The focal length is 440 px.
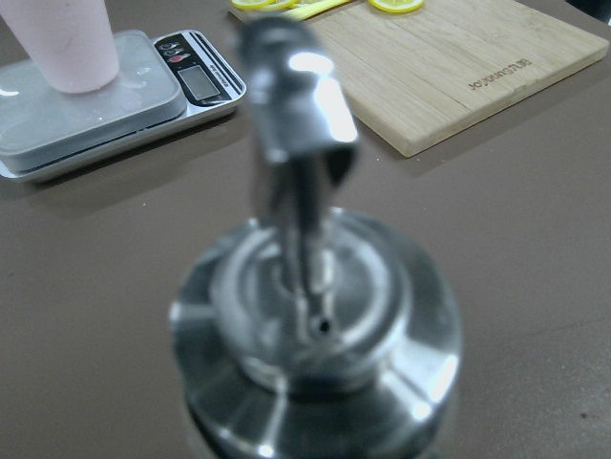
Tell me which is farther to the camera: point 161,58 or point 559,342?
point 161,58

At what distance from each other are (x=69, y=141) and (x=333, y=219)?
0.277 m

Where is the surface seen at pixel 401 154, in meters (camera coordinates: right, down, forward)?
(0.074, -0.057, 0.343)

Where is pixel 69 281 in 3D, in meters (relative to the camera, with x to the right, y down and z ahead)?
(-0.154, 0.035, 0.286)

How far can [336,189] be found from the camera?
0.324 m

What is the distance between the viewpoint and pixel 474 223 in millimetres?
297

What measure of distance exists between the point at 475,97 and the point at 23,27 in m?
0.340

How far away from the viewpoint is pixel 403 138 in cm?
33.4

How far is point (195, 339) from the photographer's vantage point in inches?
5.30

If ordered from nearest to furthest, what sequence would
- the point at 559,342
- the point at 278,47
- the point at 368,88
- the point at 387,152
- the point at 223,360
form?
the point at 278,47
the point at 223,360
the point at 559,342
the point at 387,152
the point at 368,88

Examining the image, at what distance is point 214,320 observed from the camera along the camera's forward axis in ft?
0.434

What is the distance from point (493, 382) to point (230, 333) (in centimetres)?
16.6

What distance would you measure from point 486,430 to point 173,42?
1.390 feet

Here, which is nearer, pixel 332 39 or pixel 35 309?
pixel 35 309

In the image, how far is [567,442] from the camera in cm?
20.8

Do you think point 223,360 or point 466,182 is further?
point 466,182

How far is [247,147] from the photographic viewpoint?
0.362m

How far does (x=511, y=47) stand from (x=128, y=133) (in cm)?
34.4

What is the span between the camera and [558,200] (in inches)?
12.02

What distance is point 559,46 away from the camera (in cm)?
40.0

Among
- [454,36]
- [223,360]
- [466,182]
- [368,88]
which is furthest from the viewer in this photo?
[454,36]

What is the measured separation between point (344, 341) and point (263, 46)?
0.245 ft

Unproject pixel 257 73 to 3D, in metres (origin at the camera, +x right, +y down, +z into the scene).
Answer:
(-0.011, -0.035, 0.100)
